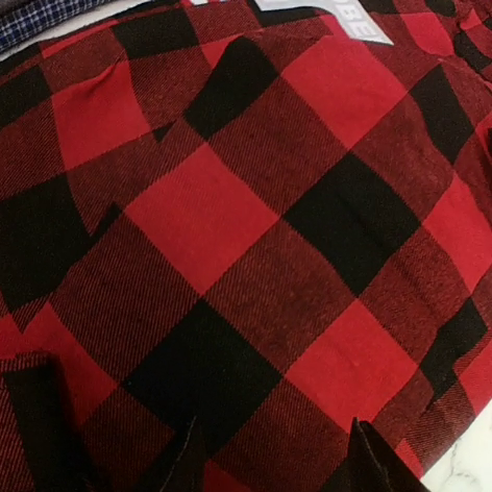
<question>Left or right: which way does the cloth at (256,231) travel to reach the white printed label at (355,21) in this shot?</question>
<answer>right</answer>
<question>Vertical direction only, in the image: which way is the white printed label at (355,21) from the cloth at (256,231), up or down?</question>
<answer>up</answer>
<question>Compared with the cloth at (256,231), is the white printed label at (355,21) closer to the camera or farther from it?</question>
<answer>farther</answer>
